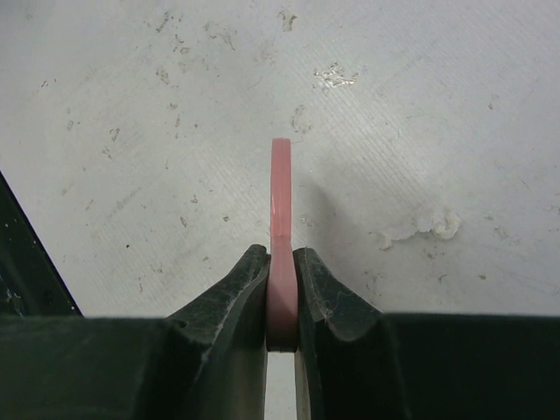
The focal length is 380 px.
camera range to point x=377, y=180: 31.3 cm
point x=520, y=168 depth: 28.1 cm
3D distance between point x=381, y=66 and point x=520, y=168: 13.6 cm
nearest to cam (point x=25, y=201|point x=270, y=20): point x=270, y=20
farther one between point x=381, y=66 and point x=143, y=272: point x=143, y=272
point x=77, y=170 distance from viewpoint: 40.9 cm
